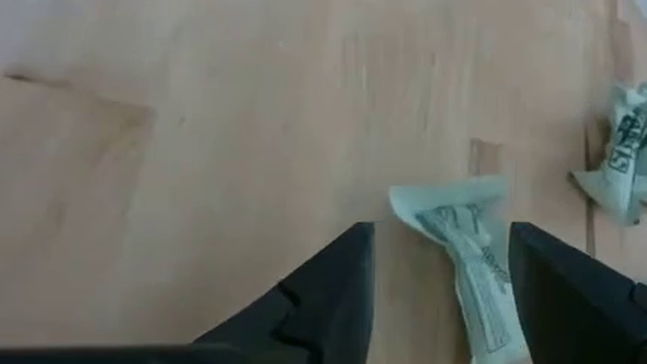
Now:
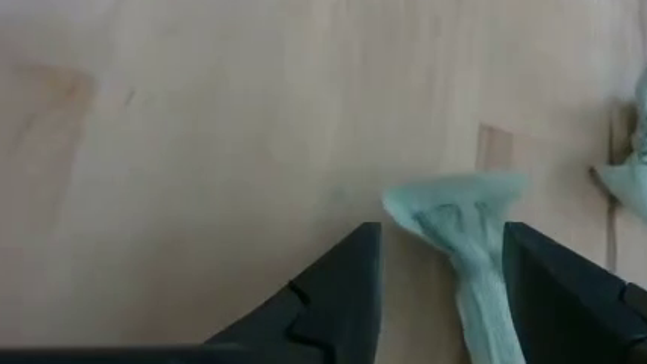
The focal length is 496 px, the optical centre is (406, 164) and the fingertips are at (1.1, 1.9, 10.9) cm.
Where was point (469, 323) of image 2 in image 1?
[466, 306]
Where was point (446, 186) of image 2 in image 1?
[442, 191]
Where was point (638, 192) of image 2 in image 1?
[611, 193]
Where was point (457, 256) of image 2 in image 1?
[453, 248]
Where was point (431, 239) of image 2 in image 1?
[432, 234]
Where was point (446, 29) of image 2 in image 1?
[438, 57]
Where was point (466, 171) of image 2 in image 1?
[459, 178]
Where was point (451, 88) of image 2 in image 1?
[444, 108]
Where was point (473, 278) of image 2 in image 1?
[468, 267]
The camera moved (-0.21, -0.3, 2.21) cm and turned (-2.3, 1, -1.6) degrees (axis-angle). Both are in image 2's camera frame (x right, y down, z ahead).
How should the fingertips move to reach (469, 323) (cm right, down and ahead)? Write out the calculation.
Match in image 1: (466, 306)
Lens distortion: small
With the camera's turn undone = (466, 306) rotated by (2.3, -1, 1.6) degrees = (453, 286)
Disparity in y = 286 − 323 = -37 px
Pixels from centre = 286 − 164 = 122 px
Depth = (focal length × move down − pixels from centre × move ahead) / disparity = (496 × (-0.3) − 122 × 2.21) / (-37) = (-148.8 − 269.62) / (-37) = -418.42 / (-37) = 11.3 cm
Right of the camera = (x − centre x) × depth / focal length = (469 − 406) × 11.3 / 496 = 1.4 cm
Down from the camera = (y − centre y) × depth / focal length = (323 − 164) × 11.3 / 496 = 3.6 cm
Offset = (right, down, depth) − fingertips = (1.4, 3.6, 11.3) − (1.1, 1.9, 10.9) = (0.3, 1.7, 0.4) cm
If I closed now, would that point be between the fingertips? no
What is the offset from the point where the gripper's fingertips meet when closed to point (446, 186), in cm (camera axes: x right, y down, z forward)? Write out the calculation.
Match in image 1: (442, 191)
Lens distortion: small
With the camera's turn undone = (442, 191) rotated by (2.3, -1, 1.6) degrees = (433, 172)
Disparity in y = 172 − 186 = -14 px
Pixels from centre = 172 − 164 = 8 px
Depth = (focal length × move down − pixels from centre × move ahead) / disparity = (496 × (-0.3) − 8 × 2.21) / (-14) = (-148.8 − 17.68) / (-14) = -166.48 / (-14) = 11.9 cm
Right of the camera = (x − centre x) × depth / focal length = (446 − 406) × 11.9 / 496 = 1.0 cm
Down from the camera = (y − centre y) × depth / focal length = (186 − 164) × 11.9 / 496 = 0.5 cm
Offset = (right, down, depth) − fingertips = (1.0, 0.5, 11.9) − (1.1, 1.9, 10.9) = (-0.1, -1.4, 1.0) cm
If I closed now, would that point be between the fingertips? maybe
